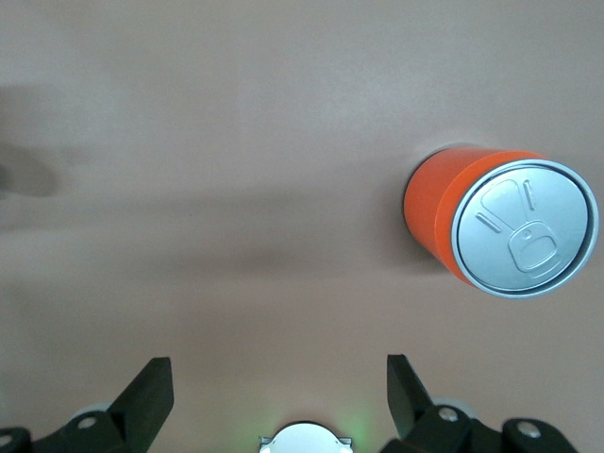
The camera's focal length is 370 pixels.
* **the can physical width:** 16.3 centimetres
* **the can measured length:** 24.8 centimetres
